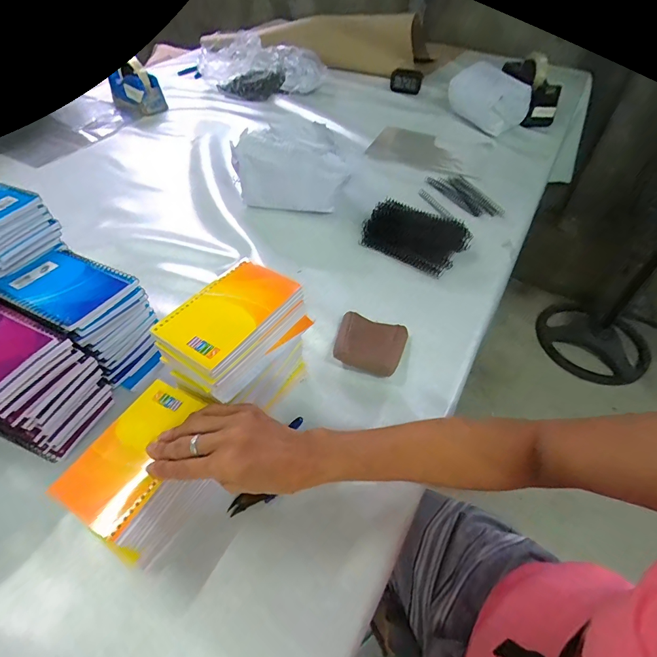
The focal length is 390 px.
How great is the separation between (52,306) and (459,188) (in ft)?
2.42

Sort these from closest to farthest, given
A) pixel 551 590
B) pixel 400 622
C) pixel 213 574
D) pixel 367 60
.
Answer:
pixel 213 574 → pixel 551 590 → pixel 400 622 → pixel 367 60

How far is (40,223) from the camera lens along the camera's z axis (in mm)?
471

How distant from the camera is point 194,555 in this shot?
0.36 meters

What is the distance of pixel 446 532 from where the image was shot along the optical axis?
50.9cm

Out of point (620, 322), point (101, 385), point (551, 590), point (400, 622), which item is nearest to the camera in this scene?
point (551, 590)

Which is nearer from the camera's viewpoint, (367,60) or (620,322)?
(367,60)

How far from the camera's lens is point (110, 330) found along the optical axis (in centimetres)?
45.4

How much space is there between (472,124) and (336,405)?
0.94 meters

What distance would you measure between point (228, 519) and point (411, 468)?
7.30 inches

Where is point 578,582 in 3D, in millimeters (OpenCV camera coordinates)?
(253, 257, 393)

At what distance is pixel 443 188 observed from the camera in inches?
31.50

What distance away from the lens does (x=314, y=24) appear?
1331 mm

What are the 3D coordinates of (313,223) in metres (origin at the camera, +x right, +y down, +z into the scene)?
(-0.027, -0.189, 0.700)

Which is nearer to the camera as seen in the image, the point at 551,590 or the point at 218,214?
the point at 551,590

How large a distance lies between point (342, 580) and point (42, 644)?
0.825ft

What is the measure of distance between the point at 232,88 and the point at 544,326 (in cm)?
150.8

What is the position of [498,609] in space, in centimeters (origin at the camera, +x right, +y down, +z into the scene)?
(17.6, 29.1, 40.2)

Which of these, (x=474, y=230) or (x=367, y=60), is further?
(x=367, y=60)

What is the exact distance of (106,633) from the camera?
1.049ft

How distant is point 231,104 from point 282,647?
122.8 centimetres

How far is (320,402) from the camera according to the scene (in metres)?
0.48

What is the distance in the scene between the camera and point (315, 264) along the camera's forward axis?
0.65 meters
